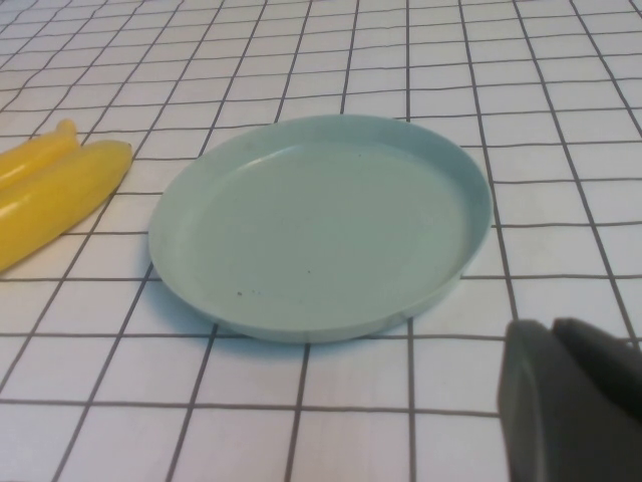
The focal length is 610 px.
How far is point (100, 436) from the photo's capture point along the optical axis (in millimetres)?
268

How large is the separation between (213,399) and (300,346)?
0.047 meters

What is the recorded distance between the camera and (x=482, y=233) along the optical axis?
319 mm

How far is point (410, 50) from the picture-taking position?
524mm

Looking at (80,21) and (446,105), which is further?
(80,21)

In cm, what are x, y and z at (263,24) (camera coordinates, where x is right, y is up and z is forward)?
(-5.4, 22.4, 59.8)

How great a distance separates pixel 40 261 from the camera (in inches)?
14.34

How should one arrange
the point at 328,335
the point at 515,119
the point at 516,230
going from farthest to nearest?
the point at 515,119 > the point at 516,230 > the point at 328,335

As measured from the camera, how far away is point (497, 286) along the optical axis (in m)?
0.309

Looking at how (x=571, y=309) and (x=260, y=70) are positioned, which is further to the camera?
(x=260, y=70)

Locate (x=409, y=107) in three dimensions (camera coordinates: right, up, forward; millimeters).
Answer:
(67, 108, 452)

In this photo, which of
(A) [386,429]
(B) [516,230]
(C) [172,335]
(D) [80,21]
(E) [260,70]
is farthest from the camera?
(D) [80,21]

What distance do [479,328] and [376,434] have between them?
0.245 feet

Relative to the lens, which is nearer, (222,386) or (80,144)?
(222,386)

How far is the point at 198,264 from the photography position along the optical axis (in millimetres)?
340

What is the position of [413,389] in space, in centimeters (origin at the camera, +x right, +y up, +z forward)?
(4.2, -5.9, 26.8)

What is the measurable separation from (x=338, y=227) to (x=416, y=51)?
0.242 meters

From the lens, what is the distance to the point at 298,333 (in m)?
0.279

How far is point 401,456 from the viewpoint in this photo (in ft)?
0.804

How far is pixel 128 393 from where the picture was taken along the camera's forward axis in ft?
0.931

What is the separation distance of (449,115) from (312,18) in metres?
0.230

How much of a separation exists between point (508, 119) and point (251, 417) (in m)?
0.280

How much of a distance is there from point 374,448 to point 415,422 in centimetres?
2.1
